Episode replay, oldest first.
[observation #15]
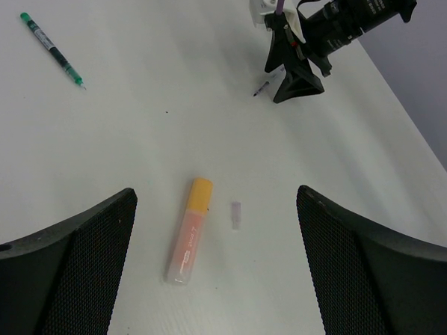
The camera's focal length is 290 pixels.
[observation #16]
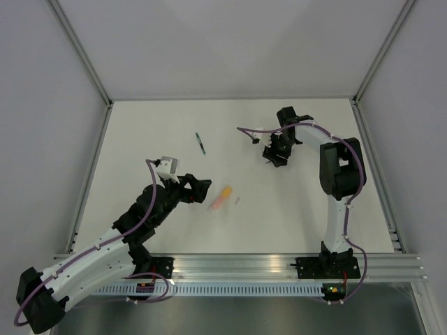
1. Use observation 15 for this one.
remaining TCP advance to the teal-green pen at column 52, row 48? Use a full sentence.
The fingertips would draw level with the teal-green pen at column 52, row 48 after a forward move of 24.0 cm.
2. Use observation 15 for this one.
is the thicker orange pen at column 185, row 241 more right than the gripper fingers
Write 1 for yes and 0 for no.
0
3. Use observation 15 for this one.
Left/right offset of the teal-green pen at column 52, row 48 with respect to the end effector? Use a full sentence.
Measured left/right from the fingertips, the teal-green pen at column 52, row 48 sits 19.6 cm left.
